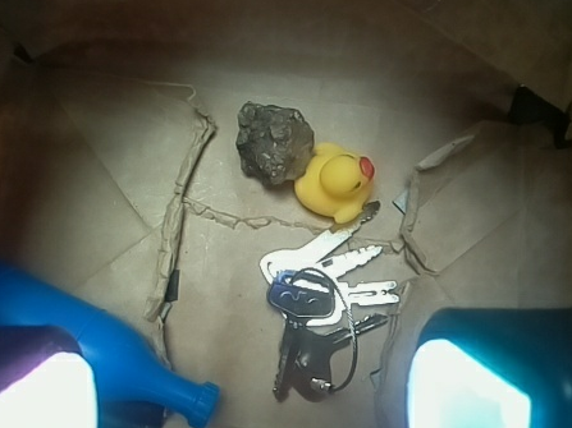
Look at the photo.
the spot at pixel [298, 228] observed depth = 19 cm
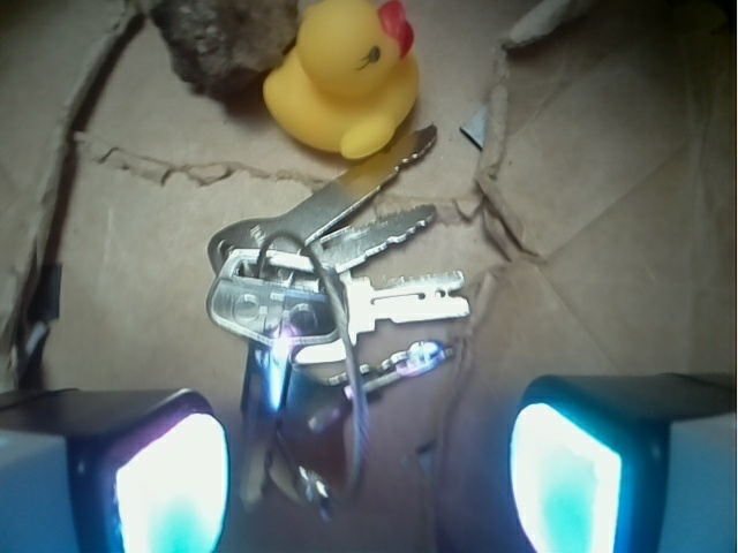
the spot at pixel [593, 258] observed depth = 9 cm
